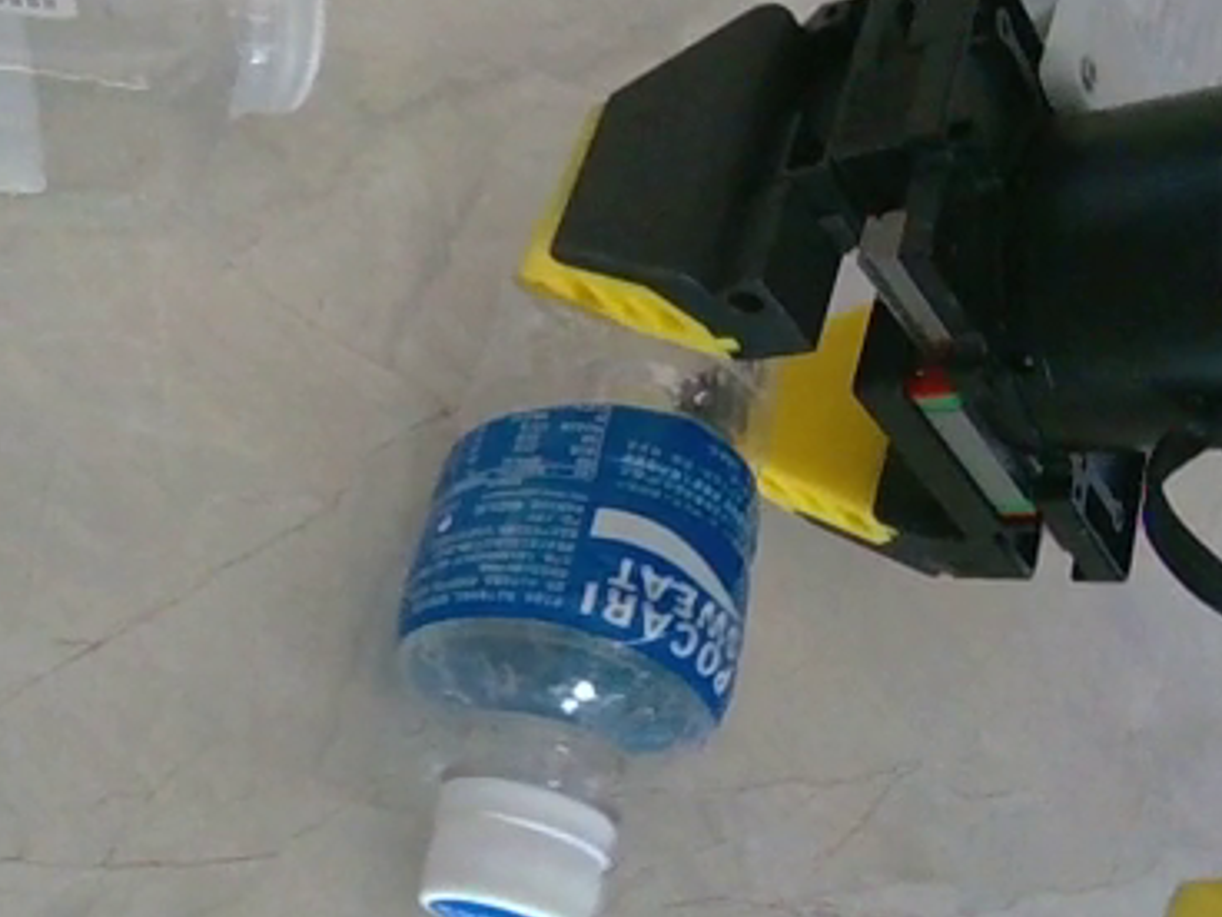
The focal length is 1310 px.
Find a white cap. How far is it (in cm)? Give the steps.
Pixel: (516, 872)
Endpoints: (432, 844), (604, 882)
Span in pixels = √((604 − 432)² + (882 − 844)²) = 176 px
Real span ≈ 3.0 cm
Distance = focal length × real span / span in pixels = 1310 × 3.0 / 176 = 22.3 cm
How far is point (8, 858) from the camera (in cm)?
21.9
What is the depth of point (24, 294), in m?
0.263
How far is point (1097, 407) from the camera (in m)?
0.200
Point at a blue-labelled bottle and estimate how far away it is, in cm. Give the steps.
Pixel: (576, 593)
Endpoints: (405, 584), (730, 688)
Span in pixels = √((730 − 405)² + (688 − 584)²) = 341 px
Real span ≈ 6.0 cm
Distance = focal length × real span / span in pixels = 1310 × 6.0 / 341 = 23.0 cm
